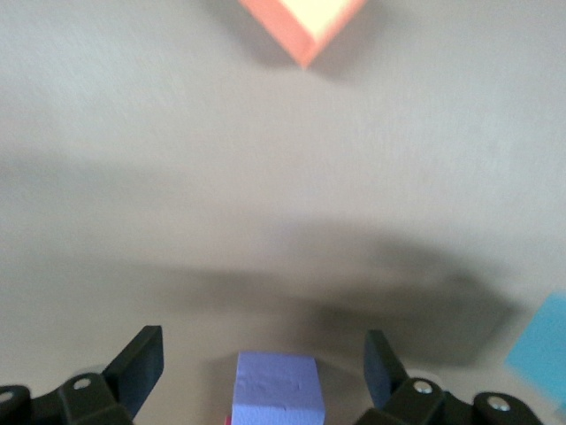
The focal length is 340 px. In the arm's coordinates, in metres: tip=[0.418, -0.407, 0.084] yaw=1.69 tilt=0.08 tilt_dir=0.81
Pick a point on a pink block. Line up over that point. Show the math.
Pink block: pixel (303, 26)
Spot straight below the gripper: (265, 281)
Offset right in the image ≈ 0.024 m
Offset up in the image ≈ 0.156 m
Image right, in the arm's axes = (cos(yaw), sin(yaw)) = (cos(1.69), sin(1.69)) = (-0.119, 0.993)
Image up, in the arm's axes = (-sin(yaw), cos(yaw)) = (-0.993, -0.119)
Move = offset right × image right + offset up × image up = 0.024 × (-0.119, 0.993) + 0.156 × (-0.993, -0.119) = (-0.158, 0.005) m
Target = tip + move = (0.418, -0.407) + (-0.158, 0.005) = (0.260, -0.402) m
Distance to move = √((-0.158)² + 0.005²) = 0.158 m
Lined up already (within 0.02 m)? 0.158 ≥ 0.02, so no
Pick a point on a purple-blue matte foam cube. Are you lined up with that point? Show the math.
Purple-blue matte foam cube: pixel (278, 391)
Spot straight below the gripper: (265, 281)
Offset right in the image ≈ 0.008 m
Offset up in the image ≈ -0.062 m
Image right, in the arm's axes = (cos(yaw), sin(yaw)) = (cos(1.69), sin(1.69)) = (-0.119, 0.993)
Image up, in the arm's axes = (-sin(yaw), cos(yaw)) = (-0.993, -0.119)
Move = offset right × image right + offset up × image up = 0.008 × (-0.119, 0.993) + (-0.062) × (-0.993, -0.119) = (0.061, 0.015) m
Target = tip + move = (0.418, -0.407) + (0.061, 0.015) = (0.479, -0.392) m
Distance to move = √(0.061² + 0.015²) = 0.063 m
Lined up (within 0.02 m)? 0.063 ≥ 0.02, so no
